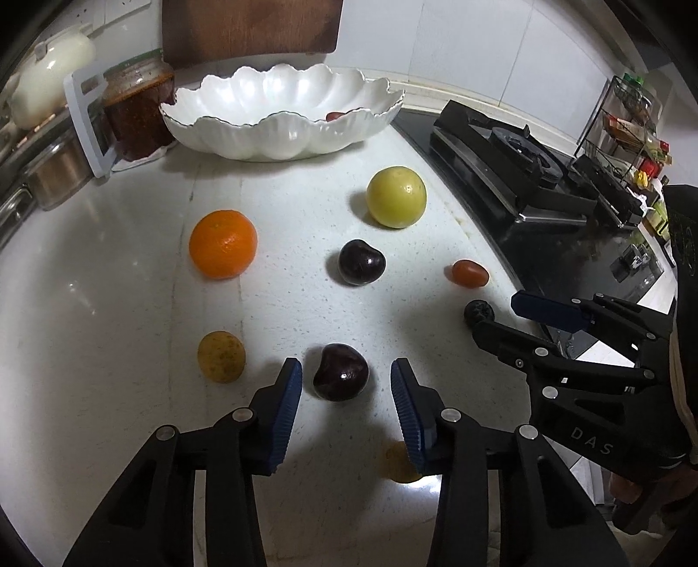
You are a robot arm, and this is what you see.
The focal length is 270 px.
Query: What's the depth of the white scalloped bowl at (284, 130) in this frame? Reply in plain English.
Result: Judging by eye, the white scalloped bowl at (284, 130) is 176 millimeters from the camera.
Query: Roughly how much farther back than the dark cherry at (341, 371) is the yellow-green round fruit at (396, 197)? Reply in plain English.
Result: The yellow-green round fruit at (396, 197) is farther from the camera than the dark cherry at (341, 371) by 56 millimeters.
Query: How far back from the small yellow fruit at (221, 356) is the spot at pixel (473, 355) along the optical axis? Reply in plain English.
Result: Relative to the camera, the spot at pixel (473, 355) is deeper than the small yellow fruit at (221, 356) by 39 millimeters.
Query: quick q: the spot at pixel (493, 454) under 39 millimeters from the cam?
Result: No
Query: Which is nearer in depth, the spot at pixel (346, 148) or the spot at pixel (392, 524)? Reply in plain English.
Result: Of the spot at pixel (346, 148) and the spot at pixel (392, 524), the lower depth value goes to the spot at pixel (392, 524).
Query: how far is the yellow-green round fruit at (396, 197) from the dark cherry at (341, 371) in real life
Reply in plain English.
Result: The dark cherry at (341, 371) and the yellow-green round fruit at (396, 197) sit about 124 millimeters from each other.
